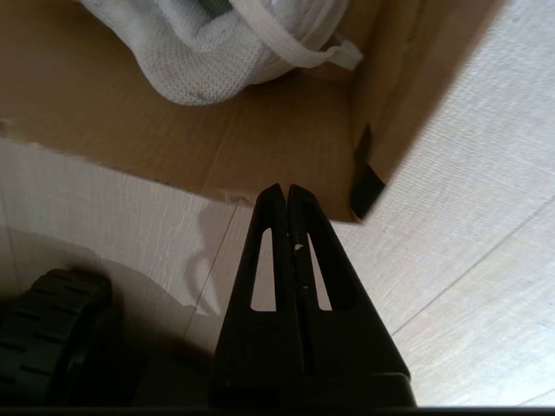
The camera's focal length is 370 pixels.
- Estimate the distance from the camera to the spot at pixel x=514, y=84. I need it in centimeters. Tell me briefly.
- 21.3 cm from the camera.
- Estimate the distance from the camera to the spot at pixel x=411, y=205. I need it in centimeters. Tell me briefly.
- 27.5 cm from the camera.
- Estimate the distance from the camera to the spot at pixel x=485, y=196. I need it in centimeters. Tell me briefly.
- 26.4 cm from the camera.
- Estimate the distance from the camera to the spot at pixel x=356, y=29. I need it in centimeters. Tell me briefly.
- 20.2 cm from the camera.
